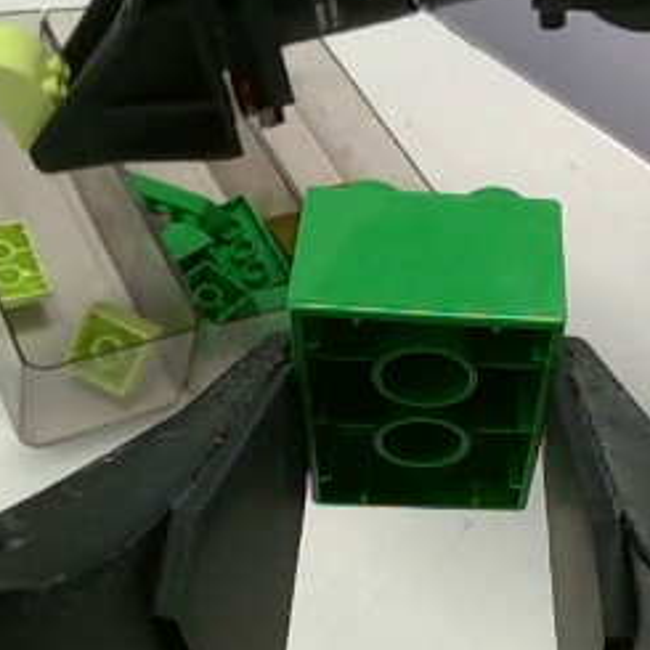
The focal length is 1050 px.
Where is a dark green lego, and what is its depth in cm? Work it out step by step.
Position in the image: (428, 298)
Edge pixels: (294, 341), (559, 351)
Span in pixels = √((559 - 294)² + (351 - 341)²) = 265 px
True span ≈ 3.1 cm
Distance from the camera = focal length × true span / span in pixels = 1050 × 3.1 / 265 = 12.3 cm
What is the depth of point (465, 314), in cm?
11.6
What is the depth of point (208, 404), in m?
0.114
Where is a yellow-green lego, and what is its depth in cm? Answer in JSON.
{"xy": [110, 351], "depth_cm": 44.1}
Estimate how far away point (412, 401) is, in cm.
13.0
